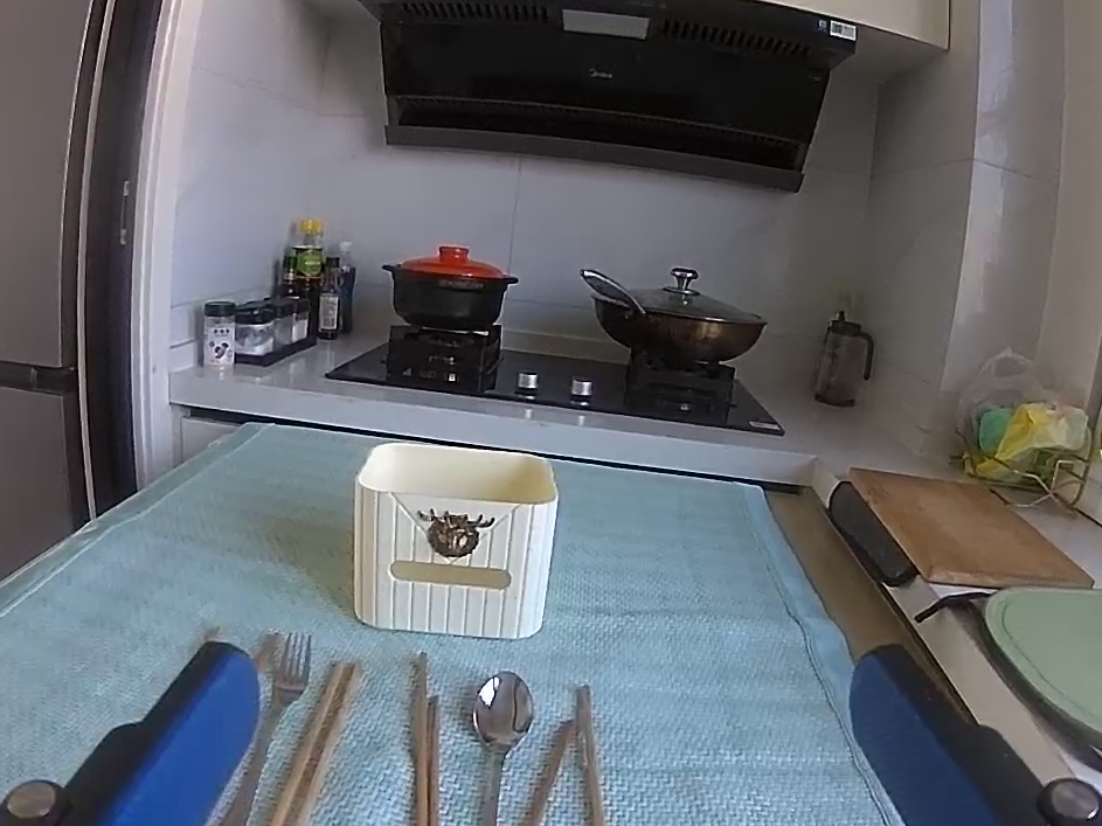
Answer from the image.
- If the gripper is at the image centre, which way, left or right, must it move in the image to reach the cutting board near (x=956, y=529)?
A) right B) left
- A)
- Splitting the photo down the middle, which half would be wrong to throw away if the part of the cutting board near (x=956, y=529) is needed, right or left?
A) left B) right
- B)
